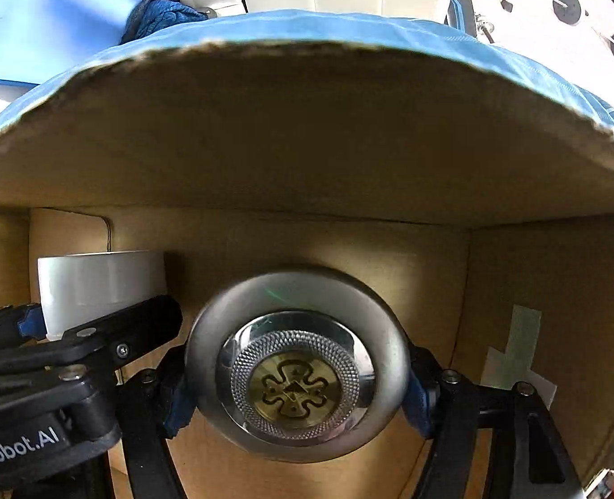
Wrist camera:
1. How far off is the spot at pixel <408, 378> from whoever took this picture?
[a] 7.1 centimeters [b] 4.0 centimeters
[a] 7.1 centimeters
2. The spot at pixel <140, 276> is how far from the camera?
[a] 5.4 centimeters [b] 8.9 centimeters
[b] 8.9 centimeters
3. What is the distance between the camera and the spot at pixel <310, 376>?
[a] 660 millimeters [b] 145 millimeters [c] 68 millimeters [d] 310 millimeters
[c] 68 millimeters
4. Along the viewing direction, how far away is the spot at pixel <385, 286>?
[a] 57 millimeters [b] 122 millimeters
[b] 122 millimeters
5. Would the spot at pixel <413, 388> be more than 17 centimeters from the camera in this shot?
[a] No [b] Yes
[a] No
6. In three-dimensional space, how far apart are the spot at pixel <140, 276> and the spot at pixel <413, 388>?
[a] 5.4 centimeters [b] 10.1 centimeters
[b] 10.1 centimeters
